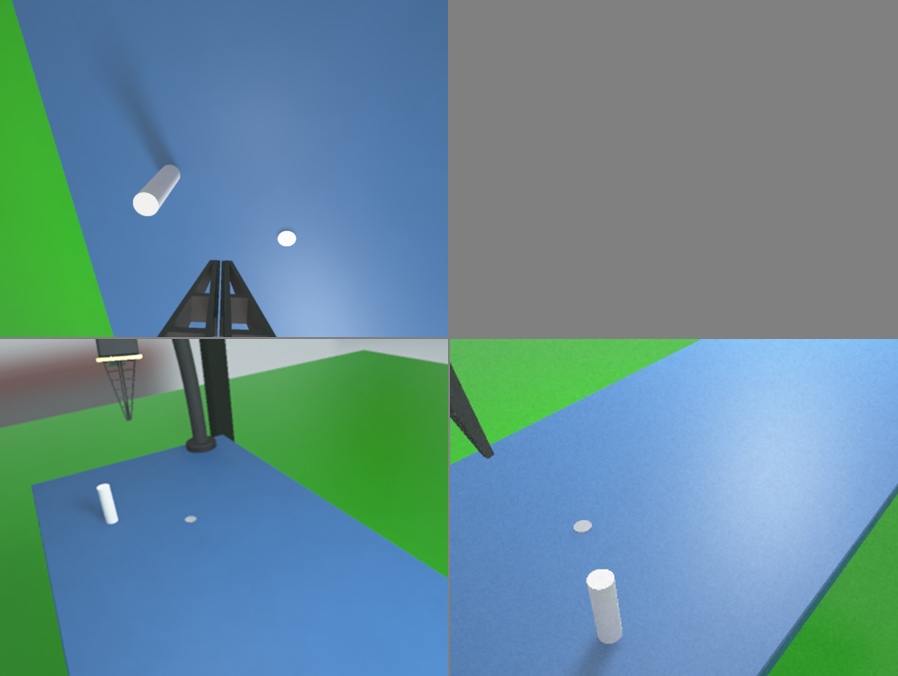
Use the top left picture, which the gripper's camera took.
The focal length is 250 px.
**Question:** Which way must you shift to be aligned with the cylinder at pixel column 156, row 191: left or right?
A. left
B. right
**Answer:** A

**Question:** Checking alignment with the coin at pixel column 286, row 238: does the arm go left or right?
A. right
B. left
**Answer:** A

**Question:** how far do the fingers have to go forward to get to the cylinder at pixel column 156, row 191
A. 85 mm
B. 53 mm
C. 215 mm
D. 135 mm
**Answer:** D

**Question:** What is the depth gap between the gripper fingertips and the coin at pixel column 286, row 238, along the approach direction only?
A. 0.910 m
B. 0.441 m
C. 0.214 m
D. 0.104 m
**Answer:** C

